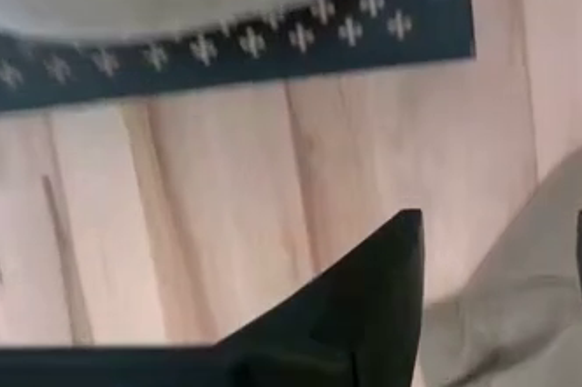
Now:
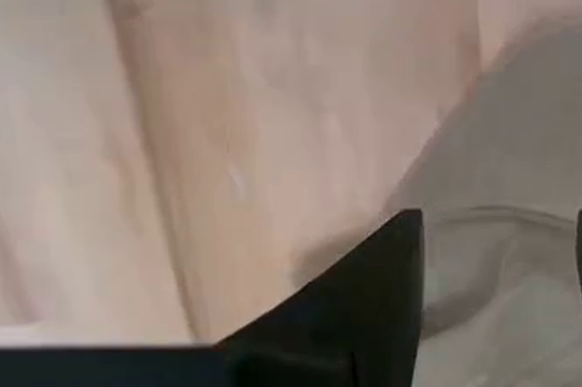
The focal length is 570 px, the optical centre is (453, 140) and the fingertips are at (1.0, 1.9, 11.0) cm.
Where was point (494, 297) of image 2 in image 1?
[554, 339]
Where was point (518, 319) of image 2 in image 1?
[572, 354]
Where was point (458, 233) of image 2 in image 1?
[525, 295]
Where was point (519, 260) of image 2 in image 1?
[568, 314]
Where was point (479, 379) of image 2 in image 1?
out of view
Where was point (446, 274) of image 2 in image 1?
[517, 324]
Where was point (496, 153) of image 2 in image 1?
[550, 239]
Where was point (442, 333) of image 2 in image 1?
[519, 364]
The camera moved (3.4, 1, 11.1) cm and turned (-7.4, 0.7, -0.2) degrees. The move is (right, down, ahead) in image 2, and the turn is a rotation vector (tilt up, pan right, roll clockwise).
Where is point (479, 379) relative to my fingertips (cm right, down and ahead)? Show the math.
Match in image 1: out of view, so can't triangulate
Estimated depth: about 22.3 cm
Right of the camera = (x - centre x) * depth / focal length = (479 - 453) * 22.3 / 570 = 1.0 cm
Down from the camera = (y - centre y) * depth / focal length = (379 - 140) * 22.3 / 570 = 9.4 cm
From the fingertips = (right, down, depth) - fingertips = (1.0, 9.4, 22.3) - (1.0, 1.9, 11.0) = (0.0, 7.5, 11.3) cm
Between the fingers? no
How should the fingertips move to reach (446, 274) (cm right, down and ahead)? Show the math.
Match in image 1: (517, 324)
Lens distortion: small
Without the rotation = (517, 324) rotated by (7.4, -0.7, 0.2) degrees = (508, 246)
Shift in x = 508 - 446 = 62 px
Pixels from centre = 508 - 453 = 55 px
Depth = (focal length * move right - pixels from centre * move ahead) / shift = (570 * 3.4 - 55 * 11.1) / 62 = (1938 - 610.5) / 62 = 1327.5 / 62 = 21.4 cm
Right of the camera = (x - centre x) * depth / focal length = (446 - 453) * 21.4 / 570 = -0.3 cm
Down from the camera = (y - centre y) * depth / focal length = (274 - 140) * 21.4 / 570 = 5.0 cm
From the fingertips = (right, down, depth) - fingertips = (-0.3, 5.0, 21.4) - (1.0, 1.9, 11.0) = (-1.3, 3.1, 10.4) cm
Between the fingers? no
